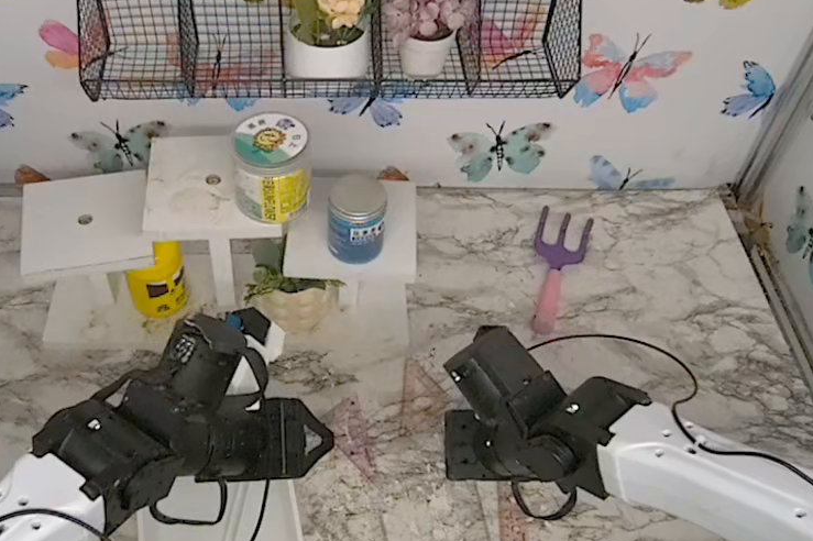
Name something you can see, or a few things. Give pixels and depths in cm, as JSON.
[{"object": "blue can", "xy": [356, 206], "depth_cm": 88.7}, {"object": "purple garden fork", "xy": [559, 254], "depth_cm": 116.1}, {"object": "green lid jar", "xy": [273, 155], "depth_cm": 83.4}, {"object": "white stepped display stand", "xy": [78, 235], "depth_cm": 97.6}, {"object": "purple flowers white pot", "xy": [426, 8], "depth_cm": 90.9}, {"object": "clear triangle ruler", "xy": [367, 532], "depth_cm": 90.9}]
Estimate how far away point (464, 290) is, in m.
1.12
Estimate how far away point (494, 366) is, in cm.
67.5
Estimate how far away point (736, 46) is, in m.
1.08
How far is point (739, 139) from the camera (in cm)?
119.0
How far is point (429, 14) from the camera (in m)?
0.91
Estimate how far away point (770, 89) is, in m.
1.14
